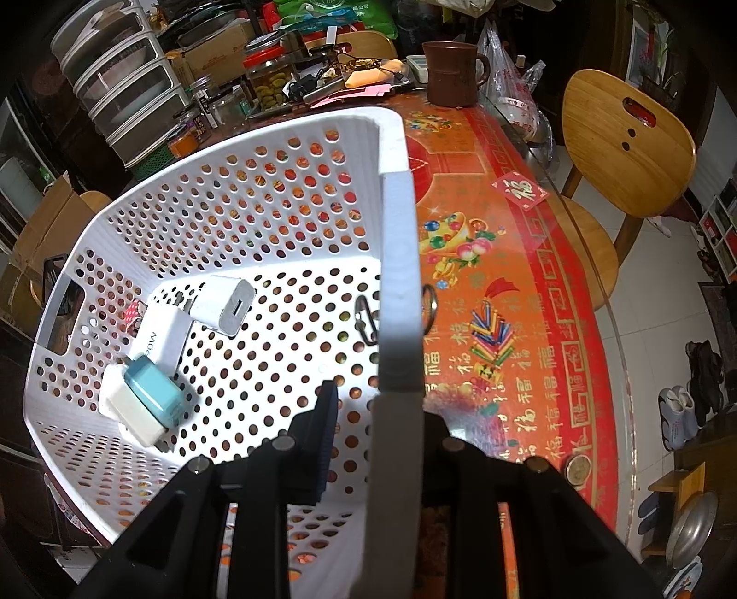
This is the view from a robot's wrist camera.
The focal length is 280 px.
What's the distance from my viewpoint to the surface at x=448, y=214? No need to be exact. Depth: 0.24 meters.
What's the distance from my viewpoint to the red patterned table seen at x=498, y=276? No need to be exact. Depth: 0.21 meters.
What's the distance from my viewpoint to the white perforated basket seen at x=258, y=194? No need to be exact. Depth: 0.18 meters.
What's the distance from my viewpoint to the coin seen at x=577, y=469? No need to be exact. Depth: 0.13 meters.
